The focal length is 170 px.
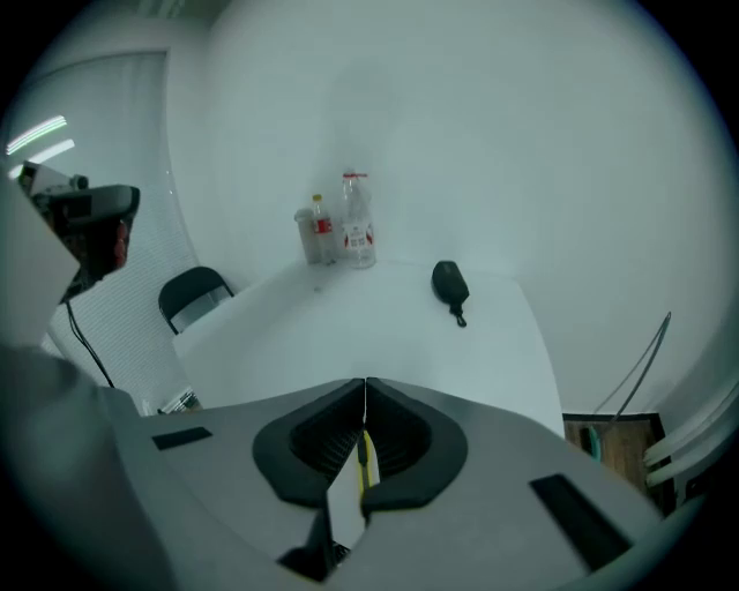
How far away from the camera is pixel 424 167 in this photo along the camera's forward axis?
41.1cm

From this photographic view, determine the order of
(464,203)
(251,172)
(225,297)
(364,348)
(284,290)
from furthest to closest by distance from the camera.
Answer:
(225,297)
(251,172)
(284,290)
(464,203)
(364,348)

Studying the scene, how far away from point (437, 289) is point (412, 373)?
23.5 cm

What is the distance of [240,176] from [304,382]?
990mm

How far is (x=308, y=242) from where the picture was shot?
0.641m

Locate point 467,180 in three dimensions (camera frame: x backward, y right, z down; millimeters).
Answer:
(-383, 259, -296)

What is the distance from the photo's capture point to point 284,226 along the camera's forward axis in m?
0.692

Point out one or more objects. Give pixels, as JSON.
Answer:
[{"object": "knife", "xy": [361, 455]}]

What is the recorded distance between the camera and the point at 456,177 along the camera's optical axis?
0.390 m

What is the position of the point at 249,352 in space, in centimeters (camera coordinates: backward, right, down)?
(-30.4, -24.4, 12.4)

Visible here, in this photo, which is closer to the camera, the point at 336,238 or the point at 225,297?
the point at 336,238

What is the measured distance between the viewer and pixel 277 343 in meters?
0.325

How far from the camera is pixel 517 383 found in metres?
0.204

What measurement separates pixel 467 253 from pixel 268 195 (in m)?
0.823

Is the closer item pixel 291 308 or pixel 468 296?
pixel 468 296

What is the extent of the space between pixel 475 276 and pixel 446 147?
373 mm

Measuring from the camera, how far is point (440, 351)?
11.08 inches

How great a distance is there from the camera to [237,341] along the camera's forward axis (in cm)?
33.1
